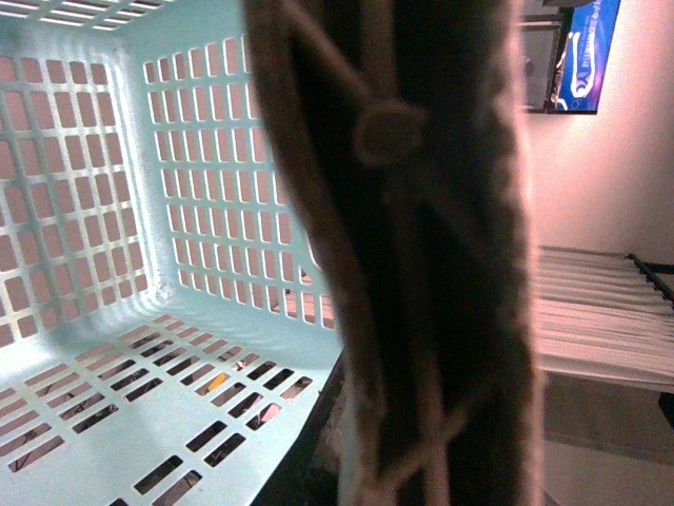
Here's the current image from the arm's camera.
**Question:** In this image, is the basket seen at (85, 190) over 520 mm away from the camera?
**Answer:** no

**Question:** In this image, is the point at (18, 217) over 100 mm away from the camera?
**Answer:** yes

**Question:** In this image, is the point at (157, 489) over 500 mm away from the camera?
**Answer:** no

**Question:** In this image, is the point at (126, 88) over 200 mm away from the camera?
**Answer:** yes

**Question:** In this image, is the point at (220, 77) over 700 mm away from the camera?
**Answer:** no

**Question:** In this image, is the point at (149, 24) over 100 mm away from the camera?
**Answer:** yes

